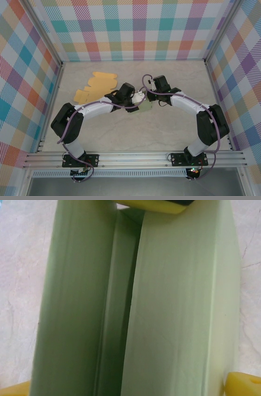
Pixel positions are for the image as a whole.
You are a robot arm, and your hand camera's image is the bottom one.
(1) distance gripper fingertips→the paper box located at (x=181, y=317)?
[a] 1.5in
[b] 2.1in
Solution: [a] 1.5in
